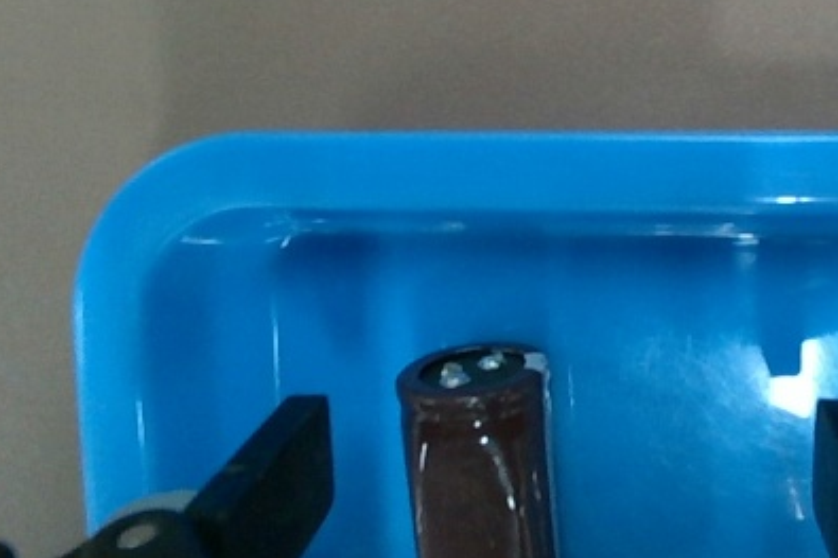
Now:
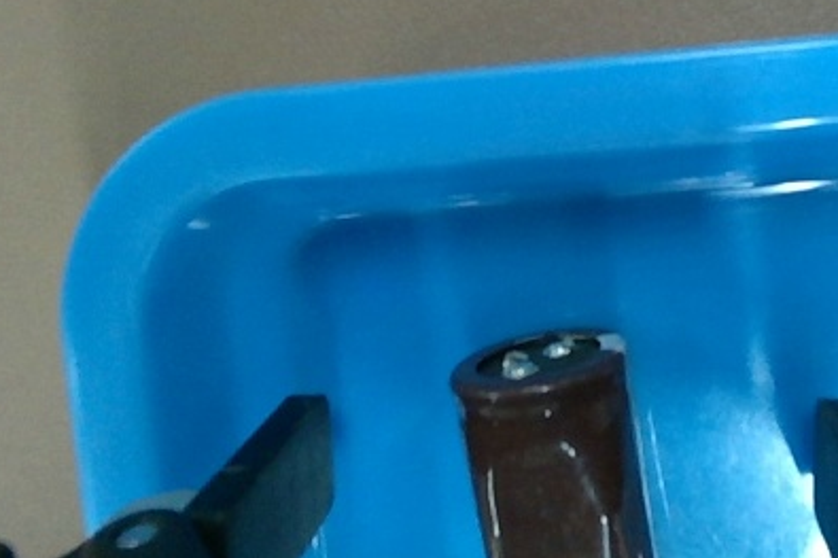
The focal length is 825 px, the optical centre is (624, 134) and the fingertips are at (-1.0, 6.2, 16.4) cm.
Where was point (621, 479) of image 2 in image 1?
[533, 478]
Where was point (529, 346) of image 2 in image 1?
[466, 357]
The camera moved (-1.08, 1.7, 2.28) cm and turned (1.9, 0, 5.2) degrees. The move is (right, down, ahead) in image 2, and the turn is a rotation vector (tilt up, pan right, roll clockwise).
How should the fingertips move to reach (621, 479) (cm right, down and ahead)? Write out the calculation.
In image 1: (533, 478)
Lens distortion: small
Without the rotation = (533, 478) rotated by (-1.9, 0, -5.2) degrees = (565, 518)
Parallax in x = 565 - 621 = -56 px
Pixels from centre = 565 - 624 = -59 px
Depth = (focal length * move right - pixels from centre * move ahead) / parallax = (825 * (-1.08) - (-59) * 2.28) / (-56) = (-891 - (-134.52)) / (-56) = -756.48 / (-56) = 13.5 cm
Right of the camera = (x - centre x) * depth / focal length = (621 - 624) * 13.5 / 825 = 0.0 cm
Down from the camera = (y - centre y) * depth / focal length = (479 - 134) * 13.5 / 825 = 5.6 cm
Offset = (right, down, depth) - fingertips = (0.0, 5.6, 13.5) - (-1.0, 6.2, 16.4) = (1.0, -0.6, -2.9) cm
Between the fingers? maybe
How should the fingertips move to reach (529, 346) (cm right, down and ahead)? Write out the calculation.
In image 1: (466, 357)
Lens distortion: small
Without the rotation = (466, 357) rotated by (-1.9, 0, -5.2) degrees = (487, 400)
Parallax in y = 400 - 346 = 54 px
Pixels from centre = 400 - 134 = 266 px
Depth = (focal length * move down - pixels from centre * move ahead) / parallax = (825 * 1.7 - 266 * 2.28) / 54 = (1402.5 - 606.48) / 54 = 796.02 / 54 = 14.7 cm
Right of the camera = (x - centre x) * depth / focal length = (529 - 624) * 14.7 / 825 = -1.7 cm
Down from the camera = (y - centre y) * depth / focal length = (346 - 134) * 14.7 / 825 = 3.8 cm
Offset = (right, down, depth) - fingertips = (-1.7, 3.8, 14.7) - (-1.0, 6.2, 16.4) = (-0.7, -2.4, -1.7) cm
Between the fingers? no
